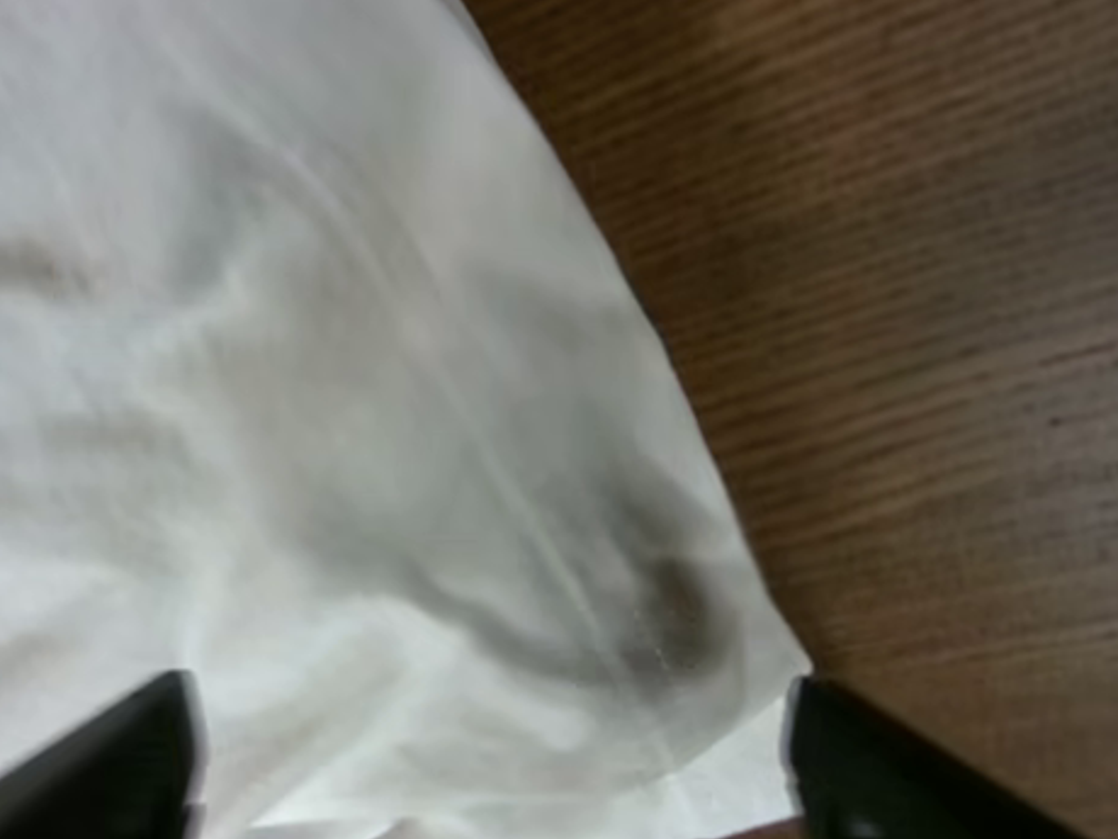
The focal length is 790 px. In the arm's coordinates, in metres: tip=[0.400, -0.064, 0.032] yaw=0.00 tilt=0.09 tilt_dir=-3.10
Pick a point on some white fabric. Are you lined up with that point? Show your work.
White fabric: pixel (212, 402)
Where the gripper would land: (532, 530)
Offset right in the image ≈ -0.053 m
Offset up in the image ≈ 0.021 m
Image right, in the arm's axes = (cos(yaw), sin(yaw)) = (cos(0.00), sin(0.00)) = (1.000, 0.000)
Image up, in the arm's axes = (-sin(yaw), cos(yaw)) = (0.000, 1.000)
Move = offset right × image right + offset up × image up = -0.053 × (1.000, 0.000) + 0.021 × (0.000, 1.000) = (-0.053, 0.021) m
Goal = tip + move = (0.400, -0.064) + (-0.053, 0.021) = (0.347, -0.043) m
Length of the move = √((-0.053)² + 0.021²) = 0.057 m
Lined up (within 0.02 m)? 0.057 ≥ 0.02, so no
